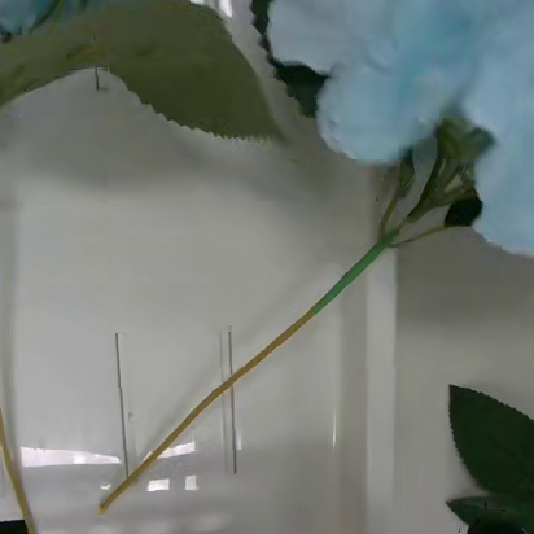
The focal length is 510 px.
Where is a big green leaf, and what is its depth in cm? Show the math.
Position in the image: (498, 446)
Edge pixels: (479, 483), (515, 411)
Apparent size = √((515 − 479)² + (483 − 411)²) = 80 px
Actual size ≈ 4.3 cm
Depth = focal length × actual size ÷ apparent size = 510 × 4.3 ÷ 80 = 27.4 cm
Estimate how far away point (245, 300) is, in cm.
23.5
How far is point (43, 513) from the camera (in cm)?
23.3
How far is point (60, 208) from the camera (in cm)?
21.9
